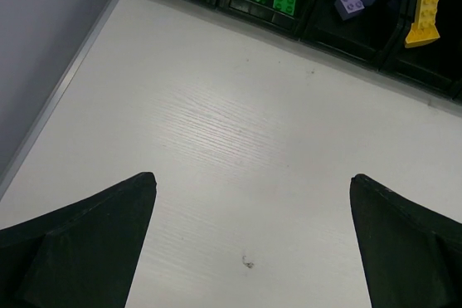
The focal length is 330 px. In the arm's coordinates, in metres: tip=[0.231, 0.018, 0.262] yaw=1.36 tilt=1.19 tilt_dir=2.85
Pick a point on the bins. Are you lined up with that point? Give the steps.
Bins: at (344, 41)
Where the gripper would land if lowered vertically: (215, 219)
Offset right in the picture: about 0.161 m
Offset up in the picture: about 0.237 m
Picture right, in the arm's axes = (cos(yaw), sin(yaw)) = (cos(1.36), sin(1.36)) = (0.209, 0.978)
Picture up, in the arm's axes = (-sin(yaw), cos(yaw)) = (-0.978, 0.209)
Move = offset right * picture right + offset up * picture up = 0.161 * (0.209, 0.978) + 0.237 * (-0.978, 0.209) = (-0.198, 0.207) m
Target = tip + move = (0.231, 0.018) + (-0.198, 0.207) = (0.033, 0.225) m
Length of the move = sqrt((-0.198)^2 + 0.207^2) = 0.286 m
Lined up (within 0.02 m)? 0.286 >= 0.02, so no
